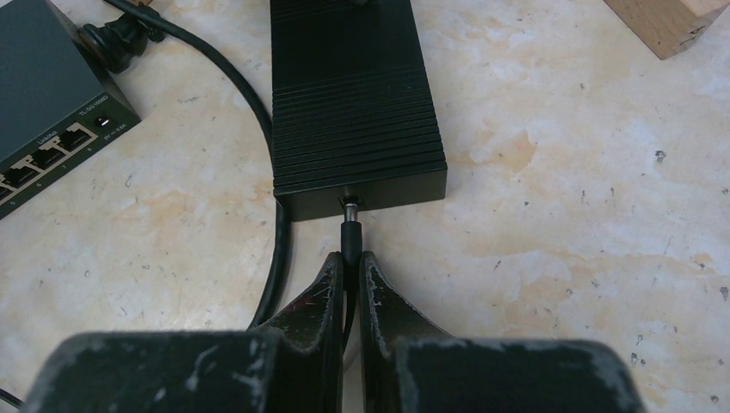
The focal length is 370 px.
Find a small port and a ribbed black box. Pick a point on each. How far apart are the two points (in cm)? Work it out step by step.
Small port: pixel (46, 157), depth ≈ 17.9 cm
Ribbed black box: pixel (358, 146), depth ≈ 14.5 cm
Gap in the image plane ≈ 15.2 cm
Depth gap = 17.9 − 14.5 = 3.4 cm
Straight-line distance = √(gap in the image plane² + depth gap²) = √(15.2² + 3.4²) = 15.6 cm
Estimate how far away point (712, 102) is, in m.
0.159
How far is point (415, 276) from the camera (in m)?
0.149
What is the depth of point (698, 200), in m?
0.145
